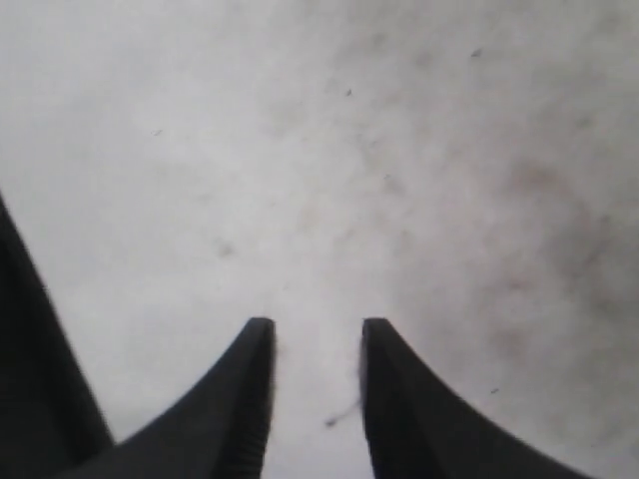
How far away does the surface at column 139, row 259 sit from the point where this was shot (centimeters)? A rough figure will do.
It's 26 centimeters away.
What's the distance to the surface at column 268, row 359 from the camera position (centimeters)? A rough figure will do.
The depth is 10 centimeters.
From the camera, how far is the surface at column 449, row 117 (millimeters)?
194 millimeters.
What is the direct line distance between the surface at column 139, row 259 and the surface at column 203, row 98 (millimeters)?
approx 95 millimeters
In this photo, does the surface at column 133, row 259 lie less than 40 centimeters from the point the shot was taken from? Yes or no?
yes
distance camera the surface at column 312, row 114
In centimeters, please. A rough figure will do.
The surface at column 312, row 114 sits about 21 centimeters away.
